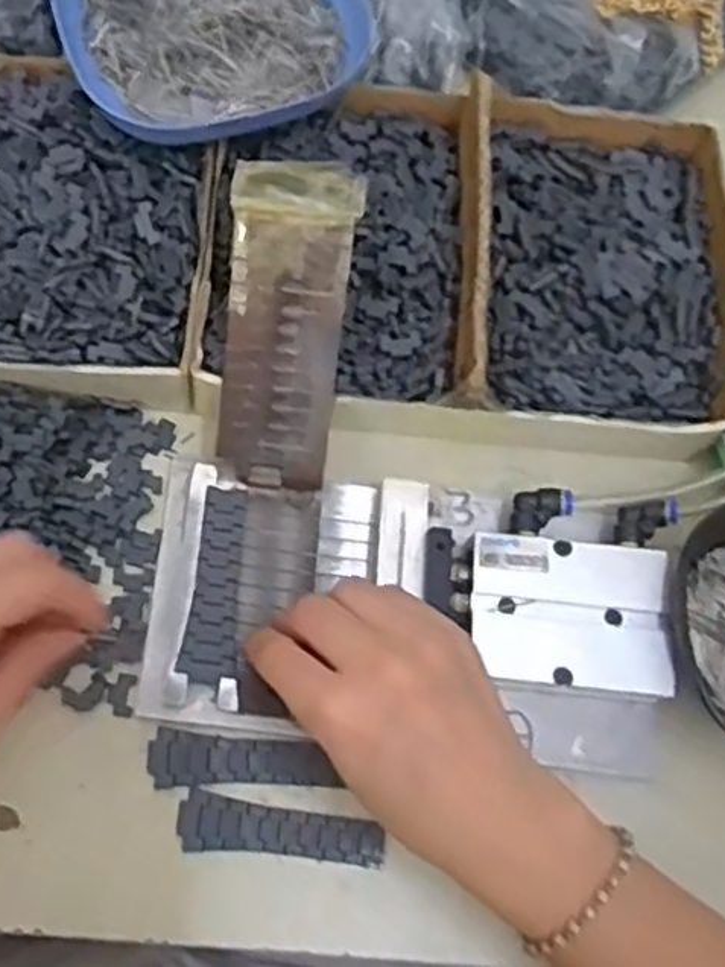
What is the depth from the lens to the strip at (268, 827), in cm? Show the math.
Edge pixels: (176, 820), (385, 837)
Actual size parallel to the image plane ≈ 8.8 cm
Size in the image = √((385 - 176)² + (837 - 820)²) = 210 px
Focal length ≈ 950 px
Depth = focal length × actual size / size in the image = 950 × 8.8 / 210 = 39.8 cm
